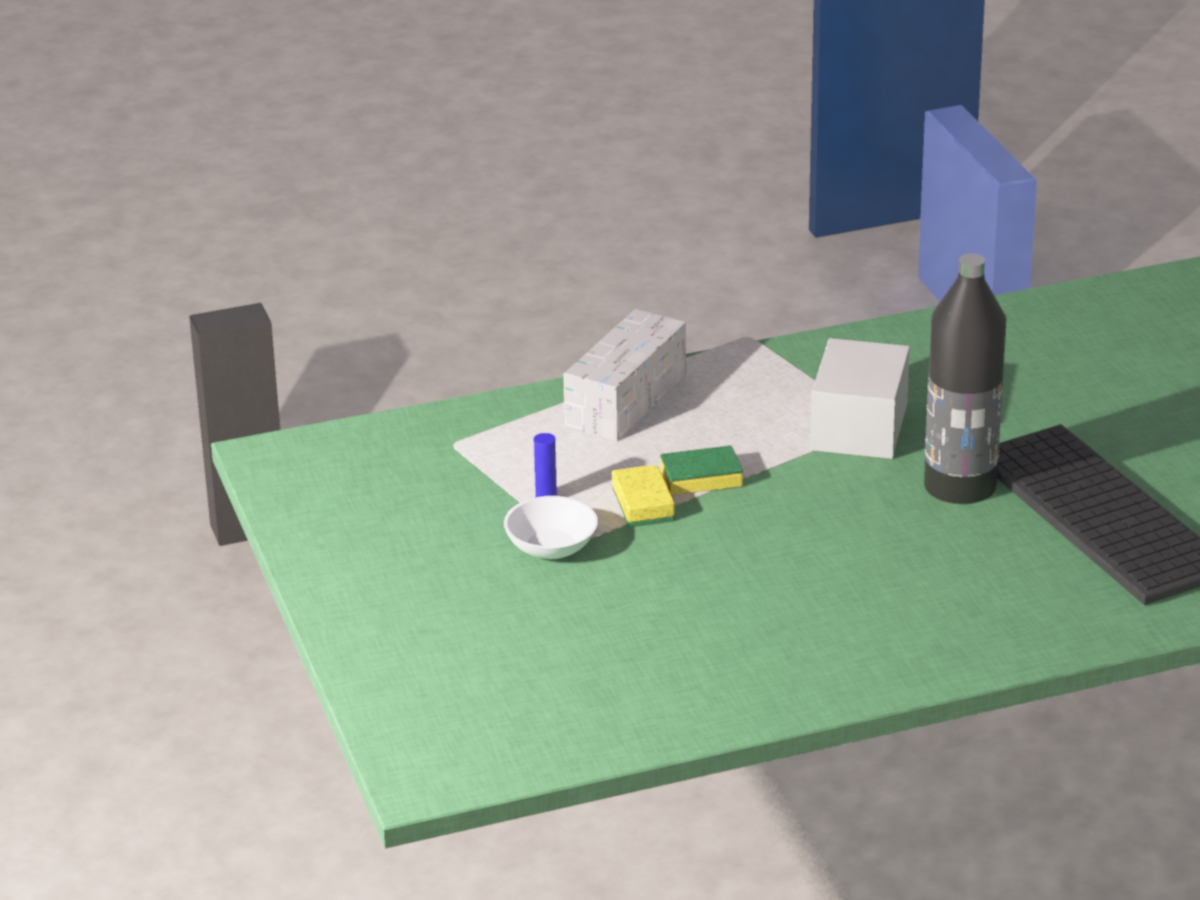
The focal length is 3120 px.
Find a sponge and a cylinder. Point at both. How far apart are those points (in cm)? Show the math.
Sponge: at (701, 469), depth ≈ 377.5 cm
Cylinder: at (545, 465), depth ≈ 373.1 cm
Offset across the image ≈ 18.8 cm
Depth offset = 377.5 − 373.1 = 4.4 cm
Straight-line distance = √(offset across the image² + depth offset²) = √(18.8² + 4.4²) = 19.3 cm
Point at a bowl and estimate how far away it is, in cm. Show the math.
Position in the image: (550, 526)
Opposite edges: (505, 527), (595, 527)
Size in pixels = 595 − 505 = 90 px
Physical size ≈ 10.6 cm
Distance from the camera = focal length × physical size ÷ size in pixels = 3120 × 10.6 ÷ 90 = 367.5 cm
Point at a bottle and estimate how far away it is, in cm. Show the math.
Position in the image: (965, 389)
Opposite edges: (929, 376), (1002, 380)
Size in pixels = √((1002 − 929)² + (380 − 376)²) = 73 px
Physical size ≈ 8.5 cm
Distance from the camera = focal length × physical size ÷ size in pixels = 3120 × 8.5 ÷ 73 = 363.3 cm
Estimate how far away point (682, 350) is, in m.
3.982
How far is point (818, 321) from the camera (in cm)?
590.4
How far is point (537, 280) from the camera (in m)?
6.056
